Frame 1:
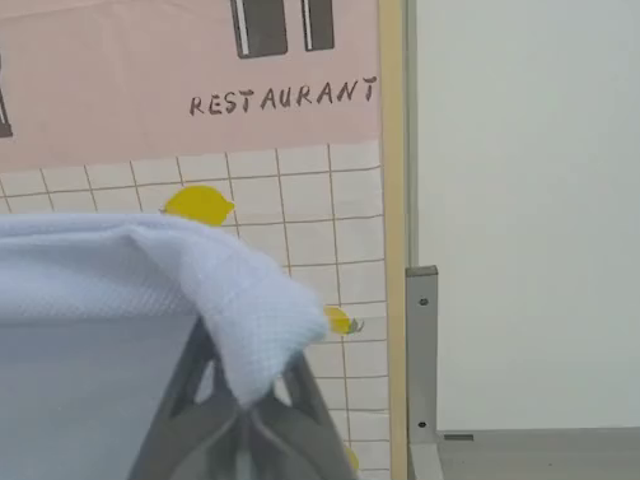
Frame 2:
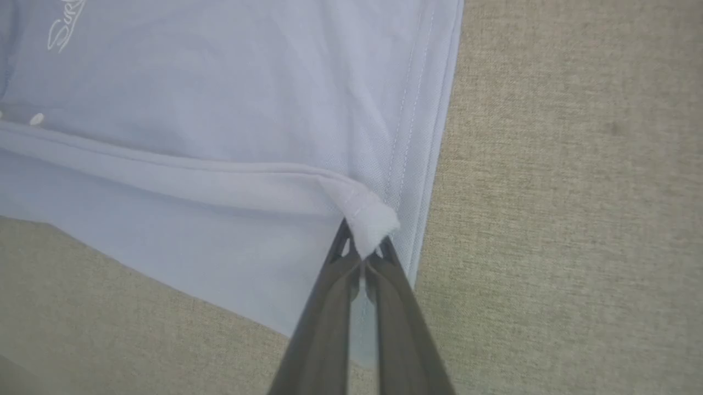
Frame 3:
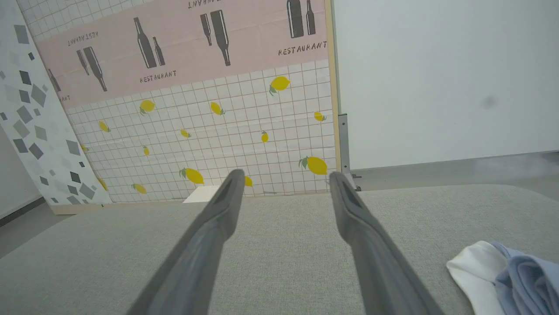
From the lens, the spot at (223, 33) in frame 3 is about 0.787 meters away.
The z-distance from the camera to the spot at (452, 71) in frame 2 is 0.134 meters.
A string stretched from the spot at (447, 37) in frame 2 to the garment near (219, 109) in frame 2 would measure 0.133 meters.
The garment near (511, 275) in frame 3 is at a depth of 0.179 meters.
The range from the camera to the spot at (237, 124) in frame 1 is 0.605 meters.
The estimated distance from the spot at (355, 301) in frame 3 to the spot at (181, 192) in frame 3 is 1.062 meters.
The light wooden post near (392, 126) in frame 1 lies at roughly 0.608 meters from the camera.
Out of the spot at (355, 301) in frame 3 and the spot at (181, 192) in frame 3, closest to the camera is the spot at (355, 301) in frame 3.
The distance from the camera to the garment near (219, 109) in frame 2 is 0.160 meters.
